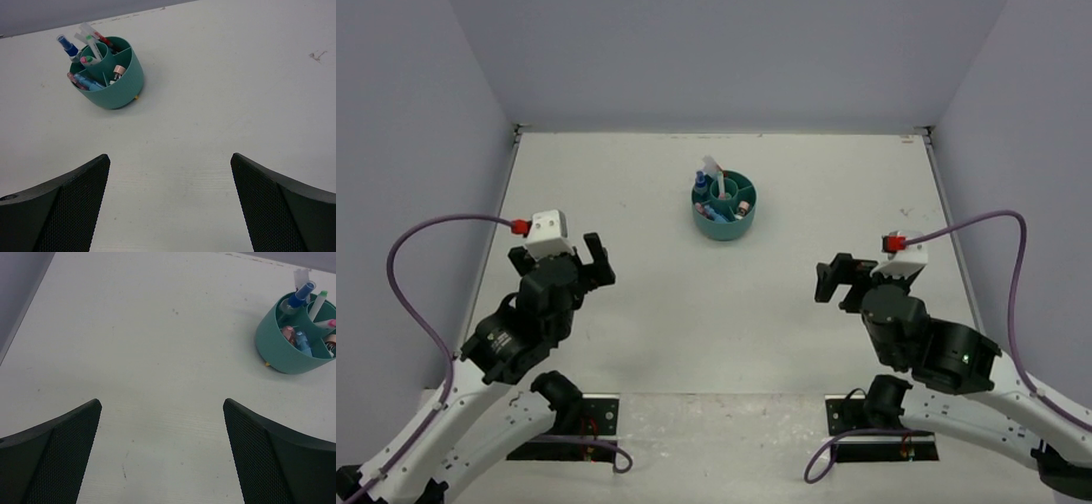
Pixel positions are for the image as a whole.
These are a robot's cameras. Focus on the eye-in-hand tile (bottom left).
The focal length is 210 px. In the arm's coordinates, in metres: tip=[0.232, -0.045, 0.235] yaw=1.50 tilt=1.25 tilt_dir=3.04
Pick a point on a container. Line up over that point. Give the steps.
Container: at (286, 349)
Going straight down, the gripper lands at: (151, 444)
Gap right in the picture ≈ 0.231 m
Gap up in the picture ≈ 0.155 m
Picture right, in the arm's axes = (cos(yaw), sin(yaw)) = (cos(1.50), sin(1.50)) = (0.071, 0.997)
Picture up, in the arm's axes = (-sin(yaw), cos(yaw)) = (-0.997, 0.071)
Move = gap right * picture right + gap up * picture up = 0.231 * (0.071, 0.997) + 0.155 * (-0.997, 0.071) = (-0.138, 0.241) m
Target = tip + move = (0.232, -0.045) + (-0.138, 0.241) = (0.094, 0.196) m
Distance to move = sqrt((-0.138)^2 + 0.241^2) = 0.278 m
Lined up already (within 0.02 m)? 0.278 >= 0.02, so no
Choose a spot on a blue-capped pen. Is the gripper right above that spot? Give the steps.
Blue-capped pen: at (302, 292)
Going straight down, the gripper lands at: (151, 444)
Gap right in the picture ≈ 0.230 m
Gap up in the picture ≈ 0.220 m
Picture right, in the arm's axes = (cos(yaw), sin(yaw)) = (cos(1.50), sin(1.50)) = (0.071, 0.997)
Picture up, in the arm's axes = (-sin(yaw), cos(yaw)) = (-0.997, 0.071)
Move = gap right * picture right + gap up * picture up = 0.230 * (0.071, 0.997) + 0.220 * (-0.997, 0.071) = (-0.203, 0.245) m
Target = tip + move = (0.232, -0.045) + (-0.203, 0.245) = (0.029, 0.200) m
Distance to move = sqrt((-0.203)^2 + 0.245^2) = 0.318 m
Lined up (within 0.02 m)? 0.318 >= 0.02, so no
